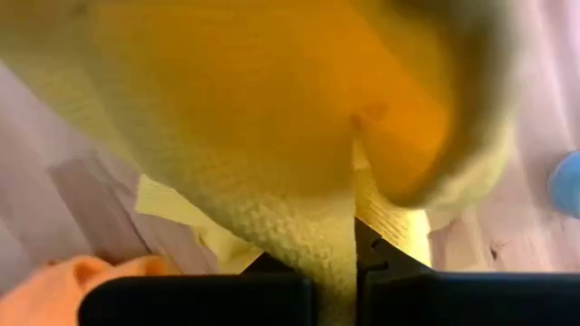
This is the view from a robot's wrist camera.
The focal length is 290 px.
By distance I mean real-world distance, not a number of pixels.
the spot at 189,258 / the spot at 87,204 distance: 9.4 centimetres
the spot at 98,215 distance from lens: 23.9 centimetres
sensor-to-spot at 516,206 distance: 24.5 centimetres
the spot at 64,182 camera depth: 23.4 centimetres
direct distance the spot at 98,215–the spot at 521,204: 35.3 centimetres
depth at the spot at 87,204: 23.8 centimetres
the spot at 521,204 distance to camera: 24.5 centimetres
